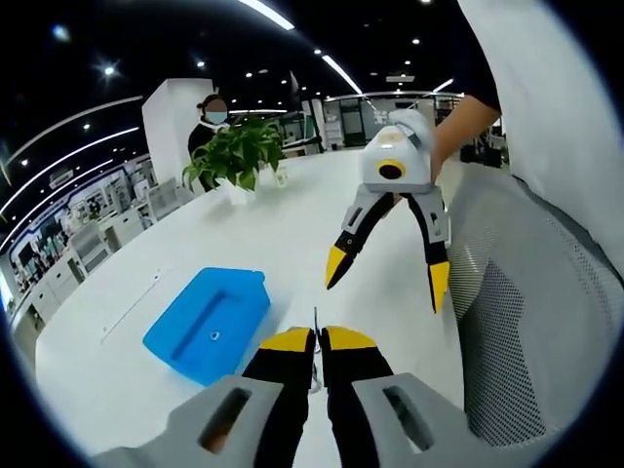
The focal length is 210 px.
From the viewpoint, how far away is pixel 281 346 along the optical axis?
0.278 feet

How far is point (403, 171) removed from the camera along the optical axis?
0.578 feet

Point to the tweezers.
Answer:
[315, 320]

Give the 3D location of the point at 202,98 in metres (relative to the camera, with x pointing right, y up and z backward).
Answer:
(-1.953, 2.328, -2.554)

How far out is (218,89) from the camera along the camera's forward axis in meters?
2.96

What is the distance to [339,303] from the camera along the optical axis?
0.867 feet

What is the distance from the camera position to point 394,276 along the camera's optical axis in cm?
28.9

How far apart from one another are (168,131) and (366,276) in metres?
3.44

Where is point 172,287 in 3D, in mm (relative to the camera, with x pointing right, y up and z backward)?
(-304, -110, -346)

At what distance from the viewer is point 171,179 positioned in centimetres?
202.9

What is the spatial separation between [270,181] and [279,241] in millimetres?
667

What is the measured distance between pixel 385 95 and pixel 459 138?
5926mm

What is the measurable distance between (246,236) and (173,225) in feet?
1.64

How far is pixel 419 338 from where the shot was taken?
0.19 m

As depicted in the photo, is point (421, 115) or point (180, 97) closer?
point (421, 115)

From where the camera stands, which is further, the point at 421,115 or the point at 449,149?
the point at 449,149

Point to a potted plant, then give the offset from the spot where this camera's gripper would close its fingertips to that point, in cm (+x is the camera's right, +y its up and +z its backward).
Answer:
(235, 157), offset (-26.9, 31.3, -49.2)

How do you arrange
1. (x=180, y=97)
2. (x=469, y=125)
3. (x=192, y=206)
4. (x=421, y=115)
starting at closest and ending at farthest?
1. (x=421, y=115)
2. (x=469, y=125)
3. (x=192, y=206)
4. (x=180, y=97)

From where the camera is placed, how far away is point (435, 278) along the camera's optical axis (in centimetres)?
17.5
